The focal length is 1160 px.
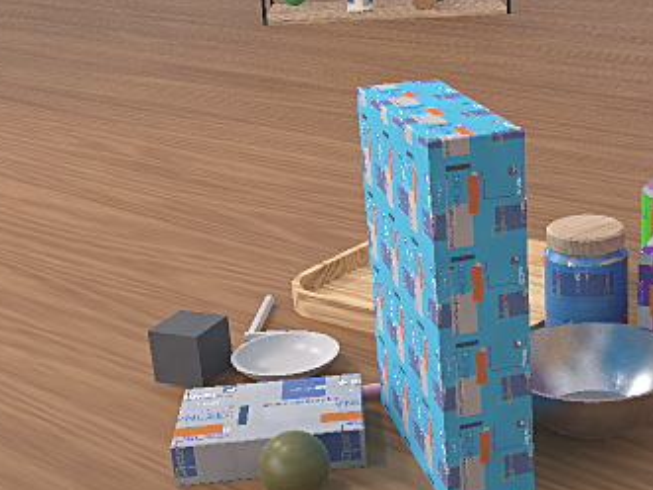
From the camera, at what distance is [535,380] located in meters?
0.800

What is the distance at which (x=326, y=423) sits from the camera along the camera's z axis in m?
0.749

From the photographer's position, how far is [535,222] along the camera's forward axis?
1182mm

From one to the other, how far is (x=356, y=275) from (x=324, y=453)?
0.376m

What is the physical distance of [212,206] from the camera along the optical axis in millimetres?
1323

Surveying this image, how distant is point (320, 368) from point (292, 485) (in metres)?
0.177

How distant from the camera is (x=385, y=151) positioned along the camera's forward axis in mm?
706

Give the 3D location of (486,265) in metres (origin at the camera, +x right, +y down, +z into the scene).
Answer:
(0.088, 0.011, 0.641)

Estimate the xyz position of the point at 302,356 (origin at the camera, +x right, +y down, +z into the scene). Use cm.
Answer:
(-1.8, 8.6, 91.0)

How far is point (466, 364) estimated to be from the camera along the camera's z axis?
657 millimetres

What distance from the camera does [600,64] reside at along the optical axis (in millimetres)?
1958

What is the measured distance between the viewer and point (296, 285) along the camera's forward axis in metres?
1.009

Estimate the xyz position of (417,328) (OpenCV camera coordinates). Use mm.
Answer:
(53, 50, 694)

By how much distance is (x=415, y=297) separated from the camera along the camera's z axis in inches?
27.06
